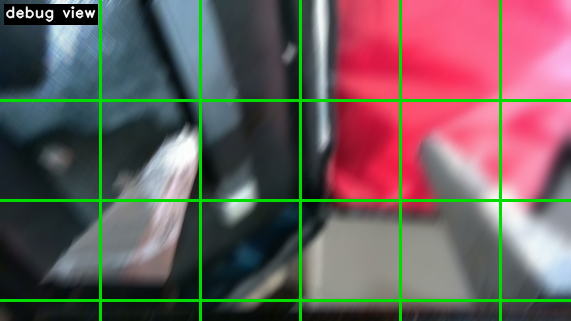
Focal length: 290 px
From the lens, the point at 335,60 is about 23 centimeters away.
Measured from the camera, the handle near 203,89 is 16 centimeters away.
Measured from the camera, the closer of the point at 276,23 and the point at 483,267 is the point at 483,267.
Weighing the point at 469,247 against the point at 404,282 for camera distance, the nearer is the point at 469,247.
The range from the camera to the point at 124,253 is 7 centimeters.
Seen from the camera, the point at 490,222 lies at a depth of 8 centimeters.
